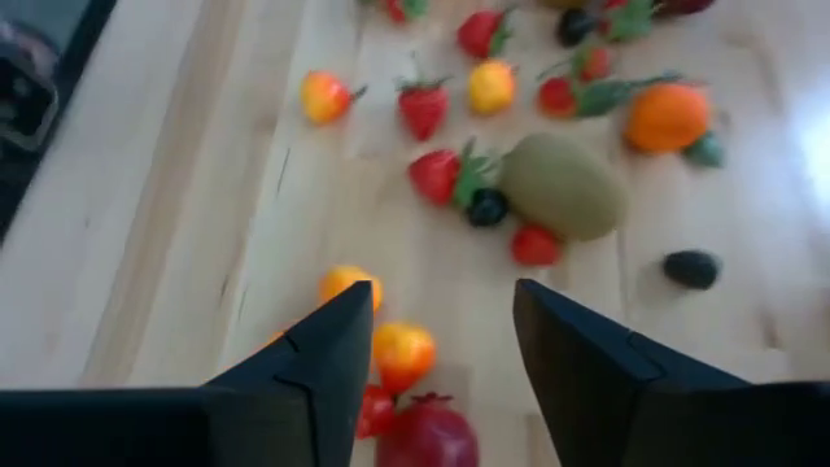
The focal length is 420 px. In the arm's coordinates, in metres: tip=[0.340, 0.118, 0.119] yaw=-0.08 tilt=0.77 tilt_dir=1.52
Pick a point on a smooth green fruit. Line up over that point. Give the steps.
Smooth green fruit: pixel (563, 190)
Where the gripper would land: (439, 361)
Error right in the picture ≈ 0.067 m
Error up in the picture ≈ 0.084 m
Picture right, in the arm's axes = (cos(yaw), sin(yaw)) = (cos(-0.08), sin(-0.08)) = (0.997, -0.080)
Picture up, in the arm's axes = (-sin(yaw), cos(yaw)) = (0.080, 0.997)
Move = error right × picture right + error up × picture up = 0.067 × (0.997, -0.080) + 0.084 × (0.080, 0.997) = (0.074, 0.078) m
Goal = tip + move = (0.340, 0.118) + (0.074, 0.078) = (0.414, 0.196) m
Length of the move = √(0.074² + 0.078²) = 0.108 m
Lined up to begin with (within 0.02 m)? 0.108 ≥ 0.02, so no
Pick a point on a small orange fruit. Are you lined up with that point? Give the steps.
Small orange fruit: pixel (341, 276)
Where the gripper would land: (439, 361)
Error right in the picture ≈ -0.050 m
Error up in the picture ≈ 0.039 m
Picture right, in the arm's axes = (cos(yaw), sin(yaw)) = (cos(-0.08), sin(-0.08)) = (0.997, -0.080)
Picture up, in the arm's axes = (-sin(yaw), cos(yaw)) = (0.080, 0.997)
Move = error right × picture right + error up × picture up = -0.050 × (0.997, -0.080) + 0.039 × (0.080, 0.997) = (-0.047, 0.043) m
Goal = tip + move = (0.340, 0.118) + (-0.047, 0.043) = (0.293, 0.161) m
Length of the move = √((-0.047)² + 0.043²) = 0.064 m
Lined up (within 0.02 m)? 0.064 ≥ 0.02, so no
